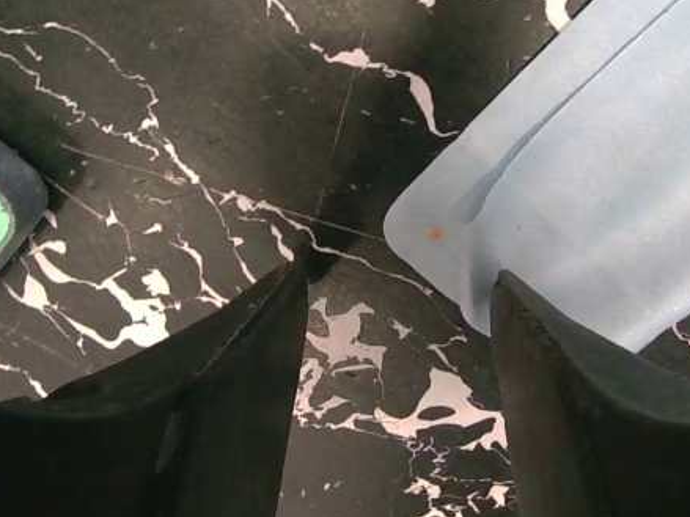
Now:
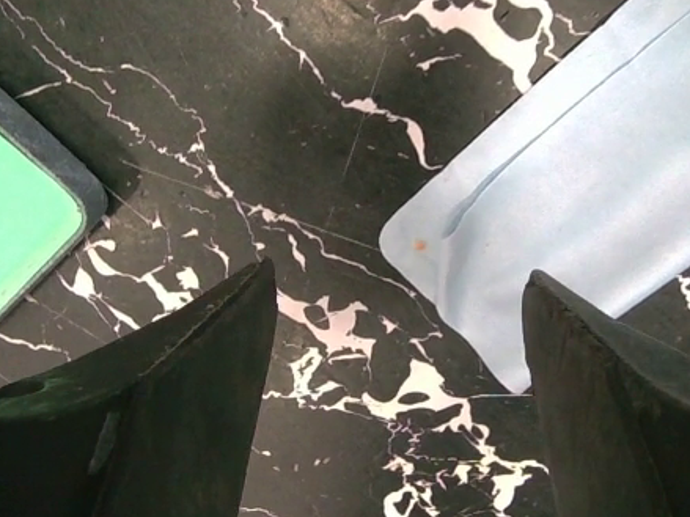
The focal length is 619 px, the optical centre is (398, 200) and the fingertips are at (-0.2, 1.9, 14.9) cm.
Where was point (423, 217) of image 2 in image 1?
[437, 197]
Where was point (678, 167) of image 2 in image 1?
out of view
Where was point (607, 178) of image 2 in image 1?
[673, 137]
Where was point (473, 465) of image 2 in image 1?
[511, 487]
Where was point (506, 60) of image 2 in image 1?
out of view
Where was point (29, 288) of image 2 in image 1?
out of view
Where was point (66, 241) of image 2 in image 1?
out of view
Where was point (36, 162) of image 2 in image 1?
out of view
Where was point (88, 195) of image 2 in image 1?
[18, 189]
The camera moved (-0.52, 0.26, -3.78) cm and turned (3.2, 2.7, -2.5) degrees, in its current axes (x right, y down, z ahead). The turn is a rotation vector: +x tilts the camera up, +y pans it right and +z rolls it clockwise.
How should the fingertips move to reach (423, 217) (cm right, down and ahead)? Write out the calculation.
In image 1: (437, 197)
Lens distortion: small
Corrected for the turn = (437, 197) rotated by (-3.2, -2.7, 2.5) degrees = (407, 233)
Disparity in x = 407 - 423 = -16 px
Pixels from centre = 407 - 398 = 9 px
Depth = (focal length * move right - pixels from centre * move ahead) / disparity = (619 * (-0.52) - 9 * (-3.78)) / (-16) = (-321.88 - (-34.02)) / (-16) = -287.86 / (-16) = 18.0 cm
Right of the camera = (x - centre x) * depth / focal length = (423 - 398) * 18.0 / 619 = 0.7 cm
Down from the camera = (y - centre y) * depth / focal length = (217 - 200) * 18.0 / 619 = 0.5 cm
Offset = (right, down, depth) - fingertips = (0.7, 0.5, 18.0) - (-0.2, 1.9, 14.9) = (0.9, -1.4, 3.1) cm
Between the fingers? no
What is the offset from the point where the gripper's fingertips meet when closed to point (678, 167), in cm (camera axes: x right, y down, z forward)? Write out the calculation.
In image 1: out of view, so can't triangulate
Estimated depth: about 17.5 cm
Right of the camera = (x - centre x) * depth / focal length = (678 - 398) * 17.5 / 619 = 7.9 cm
Down from the camera = (y - centre y) * depth / focal length = (167 - 200) * 17.5 / 619 = -0.9 cm
Offset = (right, down, depth) - fingertips = (7.9, -0.9, 17.5) - (-0.2, 1.9, 14.9) = (8.1, -2.8, 2.6) cm
Between the fingers? no
